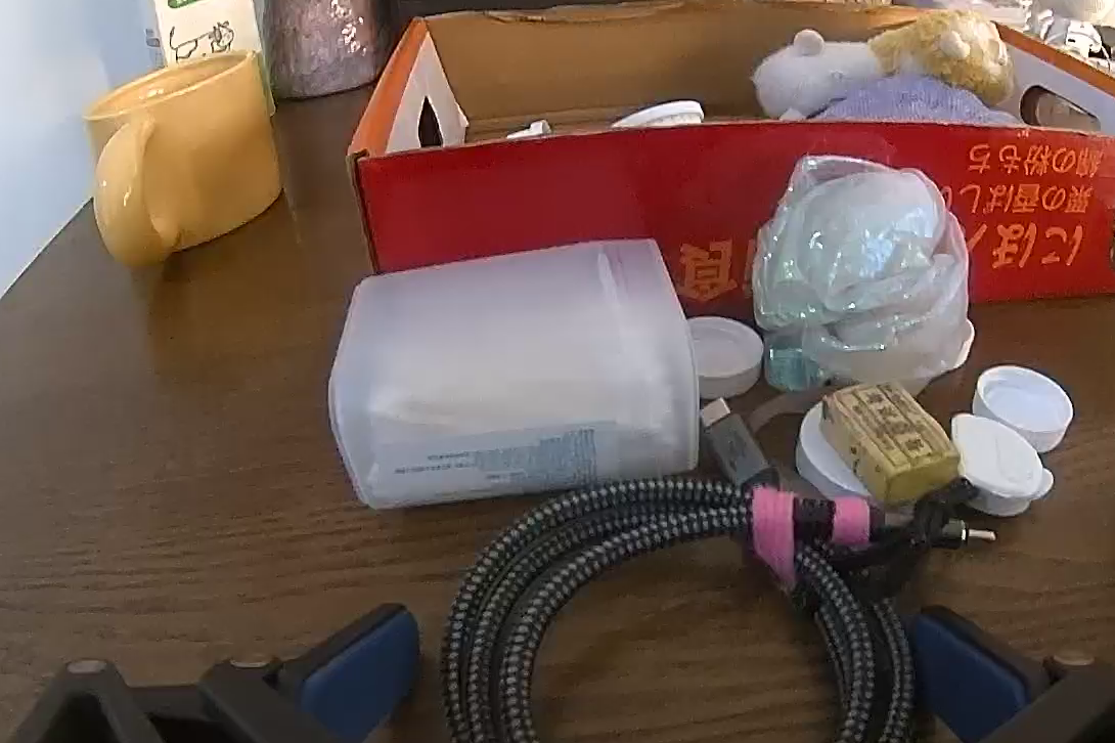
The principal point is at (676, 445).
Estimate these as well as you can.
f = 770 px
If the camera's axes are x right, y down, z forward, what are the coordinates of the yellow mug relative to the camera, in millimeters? (-216, -117, 278)
